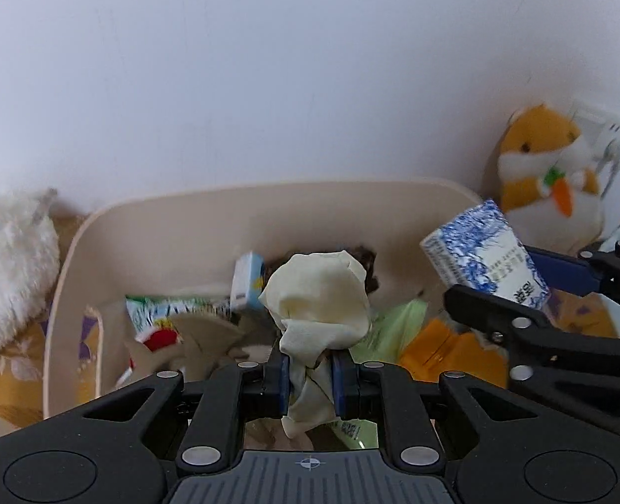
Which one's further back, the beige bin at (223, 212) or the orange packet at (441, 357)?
beige bin
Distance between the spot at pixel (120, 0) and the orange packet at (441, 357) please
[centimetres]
33.3
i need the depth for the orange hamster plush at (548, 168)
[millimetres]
331
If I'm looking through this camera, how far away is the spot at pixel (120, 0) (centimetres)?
19.8
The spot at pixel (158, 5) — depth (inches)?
8.3
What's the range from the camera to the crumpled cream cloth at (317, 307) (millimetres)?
125
